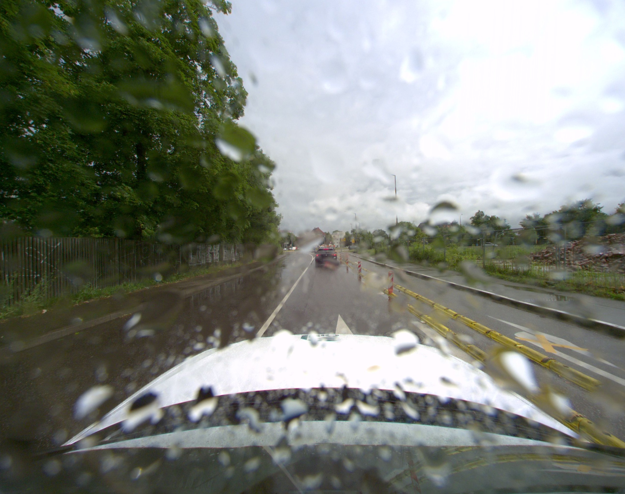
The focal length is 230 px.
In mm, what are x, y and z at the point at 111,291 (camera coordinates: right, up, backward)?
(-6993, -1527, -7953)

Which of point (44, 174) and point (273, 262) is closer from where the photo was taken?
point (44, 174)

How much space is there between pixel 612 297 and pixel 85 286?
1524 cm

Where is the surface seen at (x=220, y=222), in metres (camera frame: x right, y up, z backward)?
(-4.96, 1.19, -12.02)

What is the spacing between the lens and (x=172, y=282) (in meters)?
10.9

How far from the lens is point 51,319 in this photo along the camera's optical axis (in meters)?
5.58

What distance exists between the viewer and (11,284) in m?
5.84

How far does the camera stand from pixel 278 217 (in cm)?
2257

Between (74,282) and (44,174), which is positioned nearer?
(44,174)

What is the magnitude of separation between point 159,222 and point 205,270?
263 inches

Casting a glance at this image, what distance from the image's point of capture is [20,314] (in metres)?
5.50

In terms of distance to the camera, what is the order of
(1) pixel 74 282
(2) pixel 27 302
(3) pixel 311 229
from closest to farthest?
(2) pixel 27 302
(1) pixel 74 282
(3) pixel 311 229

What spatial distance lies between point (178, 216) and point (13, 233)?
4290 mm

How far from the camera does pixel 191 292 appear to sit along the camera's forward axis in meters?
8.85

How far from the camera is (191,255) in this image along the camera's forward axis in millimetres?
14029

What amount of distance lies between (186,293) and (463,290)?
10.1 meters

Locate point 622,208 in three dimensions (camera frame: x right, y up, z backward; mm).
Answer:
(83991, 10150, -64259)

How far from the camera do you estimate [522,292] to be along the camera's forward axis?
7.42 metres

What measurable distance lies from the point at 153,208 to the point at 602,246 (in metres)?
23.2

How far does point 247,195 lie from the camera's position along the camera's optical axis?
13837 mm

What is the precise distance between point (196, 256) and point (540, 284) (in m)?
16.5

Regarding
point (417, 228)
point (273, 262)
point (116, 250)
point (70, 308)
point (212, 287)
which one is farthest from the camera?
point (417, 228)

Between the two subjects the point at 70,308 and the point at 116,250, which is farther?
the point at 116,250
